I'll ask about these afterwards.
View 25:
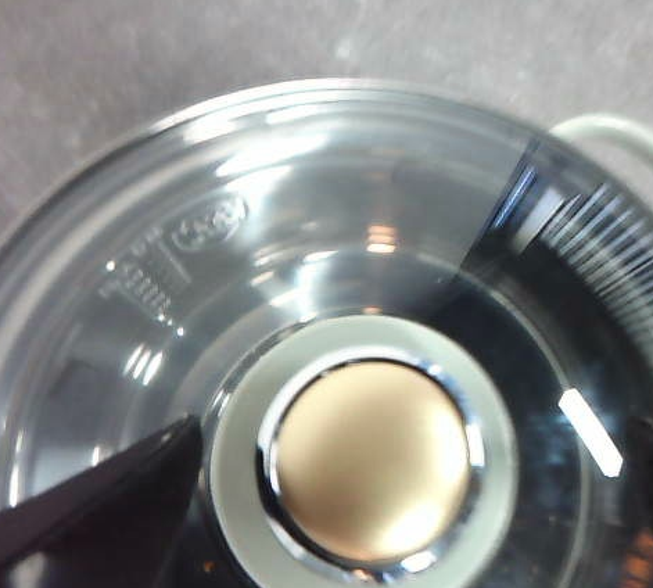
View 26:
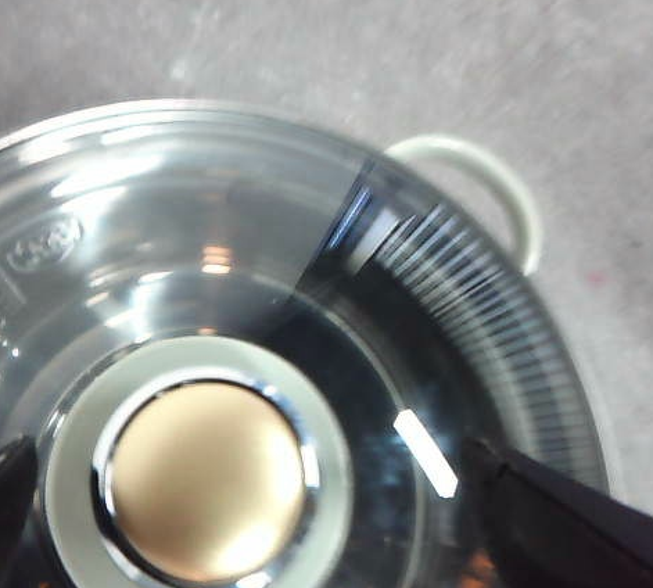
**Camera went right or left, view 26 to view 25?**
Left.

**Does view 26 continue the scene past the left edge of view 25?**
No.

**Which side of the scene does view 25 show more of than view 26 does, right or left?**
Left.

